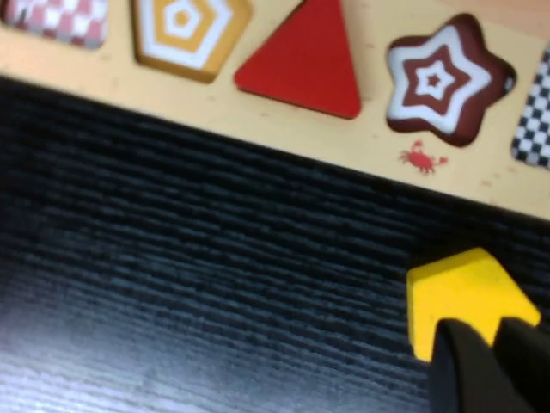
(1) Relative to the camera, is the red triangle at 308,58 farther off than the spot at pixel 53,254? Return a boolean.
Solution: false
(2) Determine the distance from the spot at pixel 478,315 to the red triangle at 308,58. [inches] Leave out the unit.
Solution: 3.3
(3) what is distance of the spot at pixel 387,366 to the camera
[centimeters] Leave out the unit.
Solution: 16.0
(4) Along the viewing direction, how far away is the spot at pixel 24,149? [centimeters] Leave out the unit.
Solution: 16.0
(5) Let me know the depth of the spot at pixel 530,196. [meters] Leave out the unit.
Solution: 0.143
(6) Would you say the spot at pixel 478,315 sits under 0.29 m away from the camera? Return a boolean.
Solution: true
